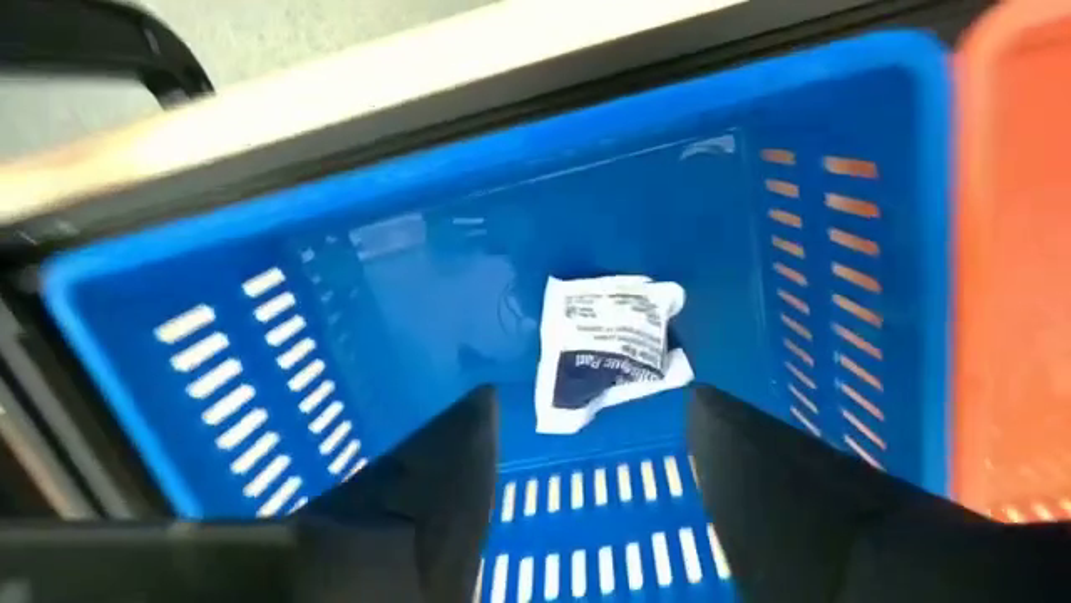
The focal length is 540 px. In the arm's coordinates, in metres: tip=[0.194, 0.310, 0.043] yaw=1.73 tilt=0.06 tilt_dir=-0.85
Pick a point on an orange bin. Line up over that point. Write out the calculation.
Orange bin: at (1013, 61)
Where the gripper would land: (585, 328)
Error right in the image ≈ 0.055 m
Error up in the image ≈ 0.061 m
Image right, in the arm's axes = (cos(yaw), sin(yaw)) = (cos(1.73), sin(1.73)) = (-0.159, 0.987)
Image up, in the arm's axes = (-sin(yaw), cos(yaw)) = (-0.987, -0.159)
Move = error right × image right + error up × image up = 0.055 × (-0.159, 0.987) + 0.061 × (-0.987, -0.159) = (-0.069, 0.045) m
Goal = tip + move = (0.194, 0.310) + (-0.069, 0.045) = (0.125, 0.355) m
Distance to move = √((-0.069)² + 0.045²) = 0.082 m
Lined up to begin with (within 0.02 m)? 0.082 ≥ 0.02, so no
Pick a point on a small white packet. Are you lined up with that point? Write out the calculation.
Small white packet: at (611, 362)
Where the gripper would land: (585, 328)
Error right in the image ≈ 0.006 m
Error up in the image ≈ -0.010 m
Image right, in the arm's axes = (cos(yaw), sin(yaw)) = (cos(1.73), sin(1.73)) = (-0.159, 0.987)
Image up, in the arm's axes = (-sin(yaw), cos(yaw)) = (-0.987, -0.159)
Move = error right × image right + error up × image up = 0.006 × (-0.159, 0.987) + (-0.010) × (-0.987, -0.159) = (0.009, 0.008) m
Goal = tip + move = (0.194, 0.310) + (0.009, 0.008) = (0.203, 0.318) m
Distance to move = √(0.009² + 0.008²) = 0.012 m
Lined up (within 0.02 m)? 0.012 < 0.02, so yes
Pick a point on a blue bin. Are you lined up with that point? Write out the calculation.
Blue bin: at (285, 324)
Where the gripper would land: (585, 328)
Error right in the image ≈ -0.080 m
Error up in the image ≈ 0.002 m
Image right, in the arm's axes = (cos(yaw), sin(yaw)) = (cos(1.73), sin(1.73)) = (-0.159, 0.987)
Image up, in the arm's axes = (-sin(yaw), cos(yaw)) = (-0.987, -0.159)
Move = error right × image right + error up × image up = -0.080 × (-0.159, 0.987) + 0.002 × (-0.987, -0.159) = (0.011, -0.079) m
Goal = tip + move = (0.194, 0.310) + (0.011, -0.079) = (0.205, 0.231) m
Distance to move = √(0.011² + (-0.079)²) = 0.080 m
Lined up (within 0.02 m)? 0.080 ≥ 0.02, so no
